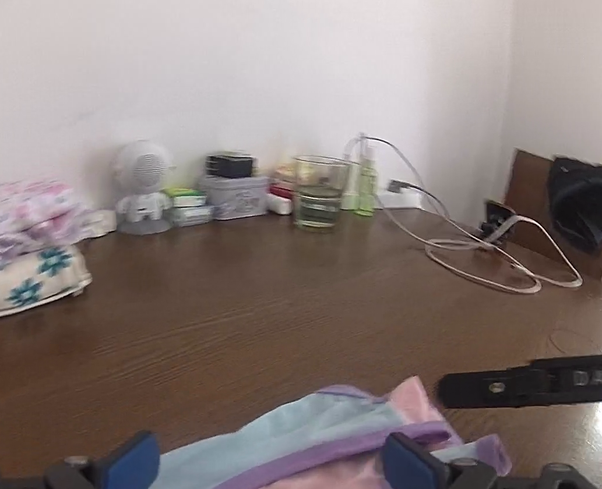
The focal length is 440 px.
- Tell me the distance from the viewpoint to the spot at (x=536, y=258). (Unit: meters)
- I'd estimate 0.694 meters.
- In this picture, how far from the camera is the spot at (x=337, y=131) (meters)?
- 0.900 meters from the camera.
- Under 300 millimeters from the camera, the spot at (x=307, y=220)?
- Nope.
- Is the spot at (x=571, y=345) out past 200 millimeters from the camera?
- Yep.
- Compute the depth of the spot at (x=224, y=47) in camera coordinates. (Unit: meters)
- About 0.674 meters from the camera.
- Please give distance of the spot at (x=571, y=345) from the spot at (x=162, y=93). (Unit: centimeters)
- It comes to 65.1 centimeters.
